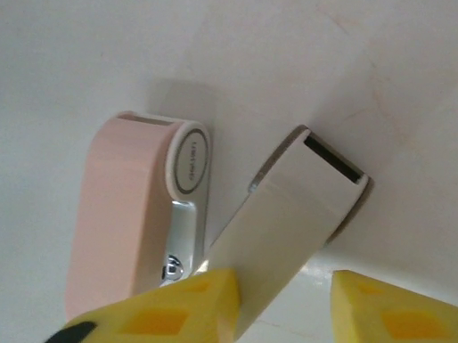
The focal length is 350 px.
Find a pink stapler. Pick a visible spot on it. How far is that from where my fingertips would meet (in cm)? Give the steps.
Where the fingertips would meet: at (283, 286), depth ≈ 9.4 cm
Pink stapler: at (142, 210), depth ≈ 9.4 cm
Ahead = object depth − fingertip depth = 9.4 − 9.4 = 0.0 cm
Right of the fingertips ≈ -3.8 cm
Down from the fingertips ≈ -2.0 cm
Distance = √(ahead² + right² + down²) = √(0.0² + (-3.8)² + (-2.0)²) = 4.3 cm
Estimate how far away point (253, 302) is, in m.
0.091
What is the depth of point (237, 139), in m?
0.120
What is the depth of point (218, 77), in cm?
11.8
